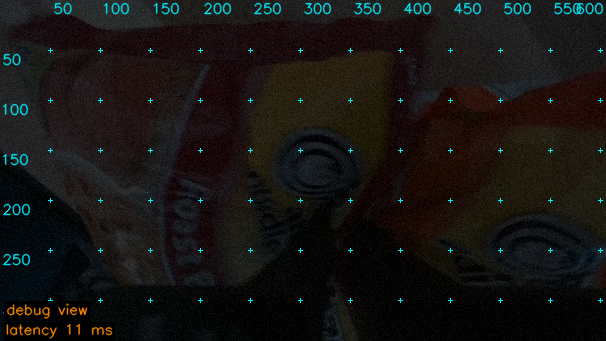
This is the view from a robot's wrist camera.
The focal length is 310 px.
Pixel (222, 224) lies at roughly 0.087 m from the camera.
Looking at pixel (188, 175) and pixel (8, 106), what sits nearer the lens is pixel (188, 175).
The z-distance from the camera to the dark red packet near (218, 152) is 0.078 m.
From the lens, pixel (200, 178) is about 0.081 m away.
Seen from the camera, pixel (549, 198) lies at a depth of 0.063 m.
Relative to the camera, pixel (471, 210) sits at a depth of 0.068 m.
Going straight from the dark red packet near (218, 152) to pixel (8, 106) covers 0.132 m.
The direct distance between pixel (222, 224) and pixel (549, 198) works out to 0.079 m.
